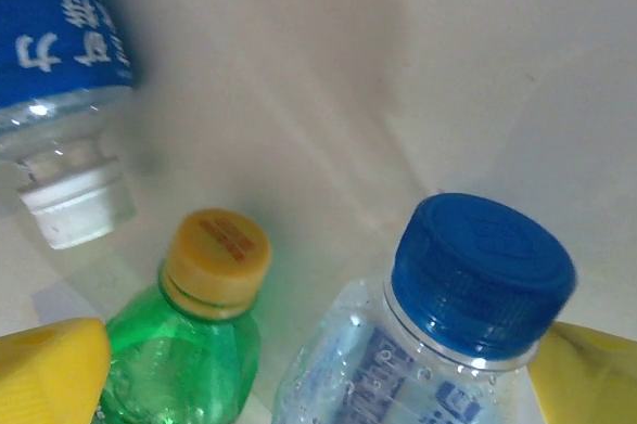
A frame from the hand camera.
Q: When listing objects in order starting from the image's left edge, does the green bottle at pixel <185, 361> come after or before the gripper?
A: before
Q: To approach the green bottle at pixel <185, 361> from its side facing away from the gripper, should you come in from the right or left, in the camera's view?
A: left
